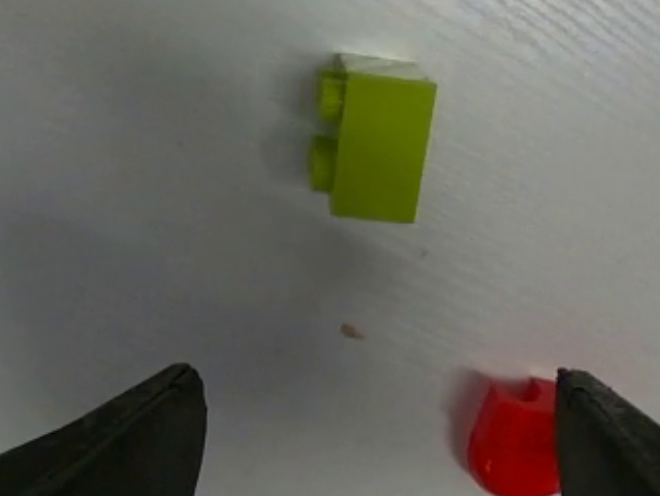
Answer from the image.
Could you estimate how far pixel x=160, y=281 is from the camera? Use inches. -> about 8.5 inches
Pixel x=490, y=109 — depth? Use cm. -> about 20.5 centimetres
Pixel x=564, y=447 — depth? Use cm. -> about 13.2 centimetres
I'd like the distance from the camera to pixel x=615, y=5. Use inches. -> about 7.8 inches
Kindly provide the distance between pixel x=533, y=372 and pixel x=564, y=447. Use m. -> about 0.103 metres
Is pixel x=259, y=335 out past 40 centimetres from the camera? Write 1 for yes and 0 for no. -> 0
